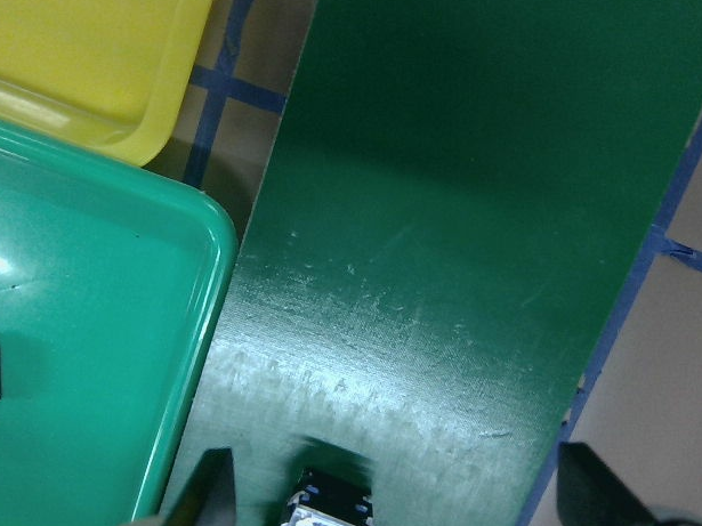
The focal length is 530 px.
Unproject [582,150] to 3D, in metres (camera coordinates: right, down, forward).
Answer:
(0.088, -0.043, 0.202)

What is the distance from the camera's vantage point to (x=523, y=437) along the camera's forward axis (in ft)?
0.731

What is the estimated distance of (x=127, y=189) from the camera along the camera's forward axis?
0.811 feet

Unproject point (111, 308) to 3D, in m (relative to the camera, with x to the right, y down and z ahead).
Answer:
(-0.129, 0.025, 0.285)

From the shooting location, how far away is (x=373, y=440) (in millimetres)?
226

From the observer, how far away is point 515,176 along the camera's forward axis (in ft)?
0.670

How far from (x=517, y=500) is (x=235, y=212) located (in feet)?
0.629

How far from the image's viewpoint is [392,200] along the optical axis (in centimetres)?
20.8

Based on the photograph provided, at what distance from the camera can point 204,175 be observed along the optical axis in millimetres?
277

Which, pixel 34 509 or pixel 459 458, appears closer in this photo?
pixel 459 458

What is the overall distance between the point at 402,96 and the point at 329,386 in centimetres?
12.0

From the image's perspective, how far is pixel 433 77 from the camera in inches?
7.84

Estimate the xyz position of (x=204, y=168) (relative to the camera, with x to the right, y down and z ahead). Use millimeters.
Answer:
(-76, -49, 276)

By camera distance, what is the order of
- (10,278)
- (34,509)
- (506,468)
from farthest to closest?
1. (34,509)
2. (10,278)
3. (506,468)

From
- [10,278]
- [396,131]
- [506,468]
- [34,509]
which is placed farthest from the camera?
[34,509]

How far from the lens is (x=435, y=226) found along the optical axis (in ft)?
0.686

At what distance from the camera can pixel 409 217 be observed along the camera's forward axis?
0.209m

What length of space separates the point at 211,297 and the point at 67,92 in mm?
128

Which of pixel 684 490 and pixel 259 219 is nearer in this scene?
pixel 259 219

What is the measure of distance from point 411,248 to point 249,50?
136mm

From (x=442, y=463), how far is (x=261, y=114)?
187 mm

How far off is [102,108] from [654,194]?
257 mm

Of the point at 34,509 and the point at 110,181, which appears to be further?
the point at 34,509
